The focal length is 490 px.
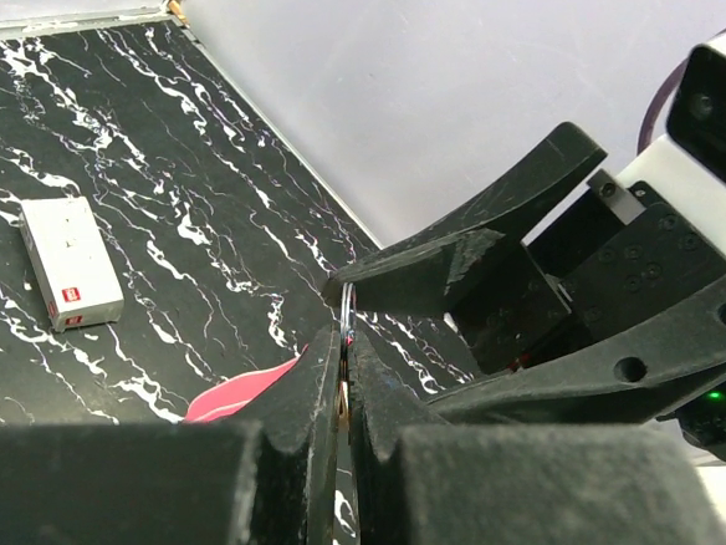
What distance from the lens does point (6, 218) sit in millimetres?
425

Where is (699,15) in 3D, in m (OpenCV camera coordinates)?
(0.328, -0.251, 0.481)

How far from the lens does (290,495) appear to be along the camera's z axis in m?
0.050

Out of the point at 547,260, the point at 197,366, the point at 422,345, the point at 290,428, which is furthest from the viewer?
the point at 422,345

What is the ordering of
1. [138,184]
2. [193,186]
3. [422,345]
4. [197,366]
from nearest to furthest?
[197,366]
[138,184]
[193,186]
[422,345]

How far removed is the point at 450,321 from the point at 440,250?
0.569 metres

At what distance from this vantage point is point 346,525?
0.480 m

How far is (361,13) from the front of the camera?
0.629 meters

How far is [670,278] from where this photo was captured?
0.173m

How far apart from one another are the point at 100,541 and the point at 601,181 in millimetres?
212

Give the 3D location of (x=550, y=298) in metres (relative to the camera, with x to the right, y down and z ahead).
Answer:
(0.076, 0.010, 0.201)

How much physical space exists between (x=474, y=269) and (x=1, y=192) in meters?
0.446

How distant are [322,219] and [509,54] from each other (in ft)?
1.025

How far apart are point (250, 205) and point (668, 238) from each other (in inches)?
20.13

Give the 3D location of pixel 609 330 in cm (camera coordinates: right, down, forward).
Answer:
(9.2, 2.2, 18.4)

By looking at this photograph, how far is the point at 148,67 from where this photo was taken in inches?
24.60

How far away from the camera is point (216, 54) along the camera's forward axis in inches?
29.93

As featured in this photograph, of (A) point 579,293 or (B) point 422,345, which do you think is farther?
(B) point 422,345

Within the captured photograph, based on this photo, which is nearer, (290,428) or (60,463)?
(60,463)

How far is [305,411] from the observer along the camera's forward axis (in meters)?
0.082

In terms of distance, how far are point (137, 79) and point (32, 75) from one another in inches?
4.68

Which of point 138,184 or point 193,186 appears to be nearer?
point 138,184

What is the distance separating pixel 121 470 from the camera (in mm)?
31
